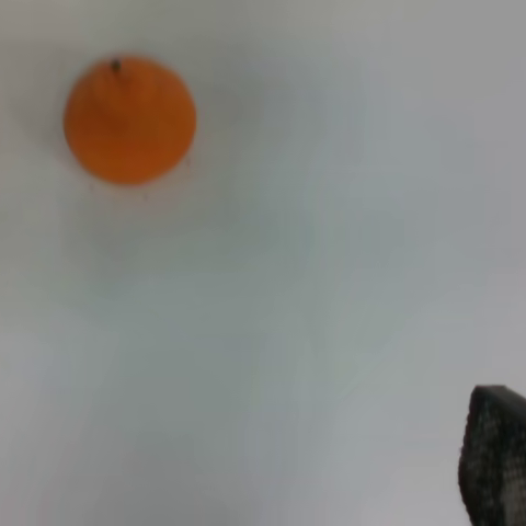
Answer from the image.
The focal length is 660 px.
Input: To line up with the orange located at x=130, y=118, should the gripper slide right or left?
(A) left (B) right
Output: (A) left
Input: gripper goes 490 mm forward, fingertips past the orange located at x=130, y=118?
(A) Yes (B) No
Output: (A) Yes
